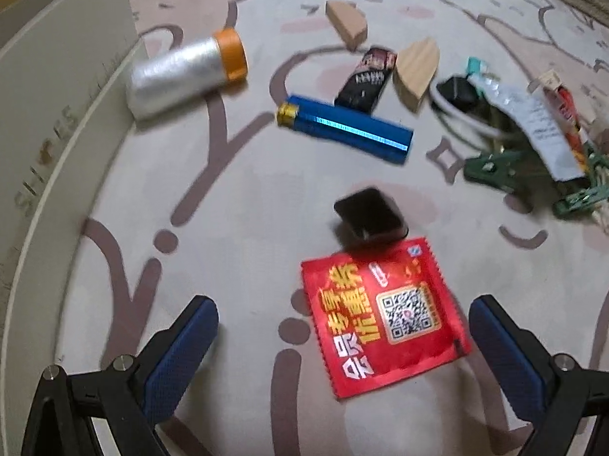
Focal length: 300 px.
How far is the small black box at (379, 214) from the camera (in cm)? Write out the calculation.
Physical size ≈ 2.4 cm
Edges: (349, 230), (397, 206)
Size in pixels = √((397 − 349)² + (230 − 206)²) = 54 px
Distance = focal length × physical size ÷ size in pixels = 300 × 2.4 ÷ 54 = 13.3 cm
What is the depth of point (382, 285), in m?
0.135
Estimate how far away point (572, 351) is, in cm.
12.3
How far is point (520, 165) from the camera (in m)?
0.166
